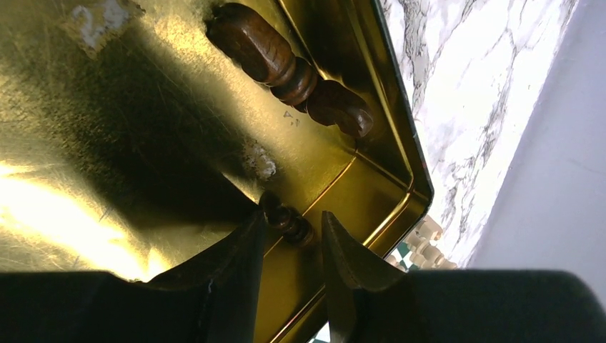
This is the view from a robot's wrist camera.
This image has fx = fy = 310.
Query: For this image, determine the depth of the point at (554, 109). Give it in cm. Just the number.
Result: 32.8
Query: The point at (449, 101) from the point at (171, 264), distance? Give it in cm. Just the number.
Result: 19.8
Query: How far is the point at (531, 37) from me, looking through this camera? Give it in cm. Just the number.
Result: 24.0
